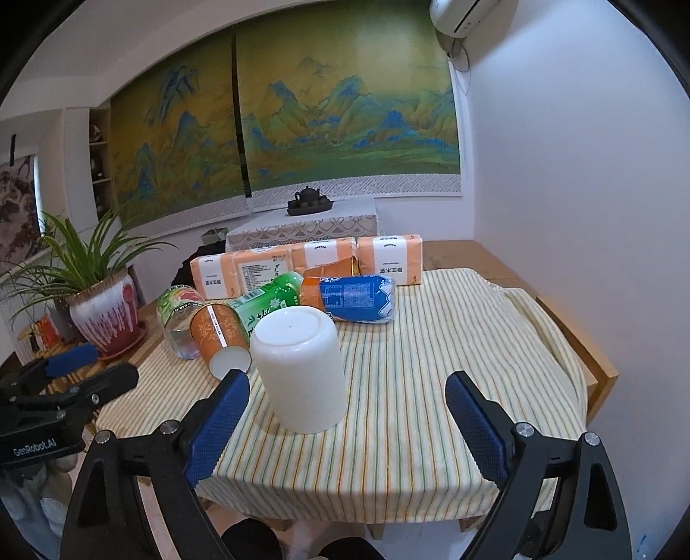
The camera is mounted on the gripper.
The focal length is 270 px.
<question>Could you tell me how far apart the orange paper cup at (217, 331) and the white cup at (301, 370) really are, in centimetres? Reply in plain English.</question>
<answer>The orange paper cup at (217, 331) and the white cup at (301, 370) sit about 14.7 cm from each other.</answer>
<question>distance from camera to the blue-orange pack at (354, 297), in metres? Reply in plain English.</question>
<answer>The z-distance from the camera to the blue-orange pack at (354, 297) is 0.342 m.</answer>
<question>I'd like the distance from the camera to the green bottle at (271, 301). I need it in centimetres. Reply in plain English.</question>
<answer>From the lens, the green bottle at (271, 301) is about 35.8 cm away.</answer>
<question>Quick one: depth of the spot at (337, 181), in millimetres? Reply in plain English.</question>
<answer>The depth of the spot at (337, 181) is 1661 mm.</answer>
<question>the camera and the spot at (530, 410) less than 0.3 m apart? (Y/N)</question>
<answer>Y.</answer>
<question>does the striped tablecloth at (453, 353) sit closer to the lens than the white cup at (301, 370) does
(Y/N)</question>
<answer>N.</answer>
